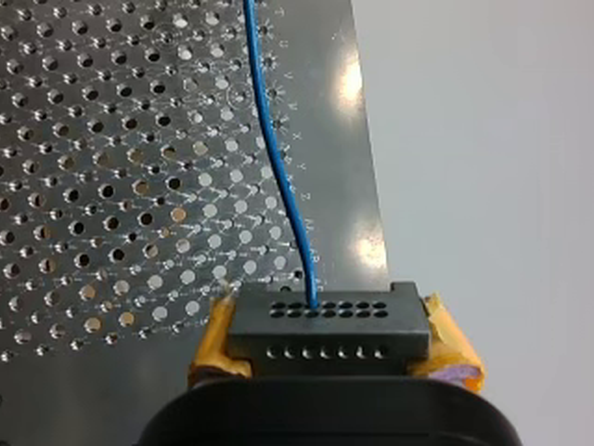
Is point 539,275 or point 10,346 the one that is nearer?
point 10,346

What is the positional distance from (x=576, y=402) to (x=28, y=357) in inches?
15.62

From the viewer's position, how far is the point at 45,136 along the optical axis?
345 millimetres

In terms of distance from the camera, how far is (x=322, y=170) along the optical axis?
370mm

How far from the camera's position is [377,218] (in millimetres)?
375

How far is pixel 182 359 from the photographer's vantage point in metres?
0.35

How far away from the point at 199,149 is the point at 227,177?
0.081ft

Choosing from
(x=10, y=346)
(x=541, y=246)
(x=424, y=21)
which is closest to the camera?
(x=10, y=346)

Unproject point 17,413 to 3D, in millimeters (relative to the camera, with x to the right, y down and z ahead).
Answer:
(-167, 114, 339)

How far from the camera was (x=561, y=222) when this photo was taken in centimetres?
42.0

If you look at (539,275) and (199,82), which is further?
(539,275)

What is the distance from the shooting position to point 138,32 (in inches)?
13.93

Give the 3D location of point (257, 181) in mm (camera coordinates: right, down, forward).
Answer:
(-26, -27, 363)

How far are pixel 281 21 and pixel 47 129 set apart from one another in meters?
0.16

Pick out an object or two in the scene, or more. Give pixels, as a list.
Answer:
- connector (329, 326)

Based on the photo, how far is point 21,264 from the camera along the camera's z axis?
341 millimetres

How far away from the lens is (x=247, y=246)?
1.184 ft

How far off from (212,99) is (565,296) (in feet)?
0.99
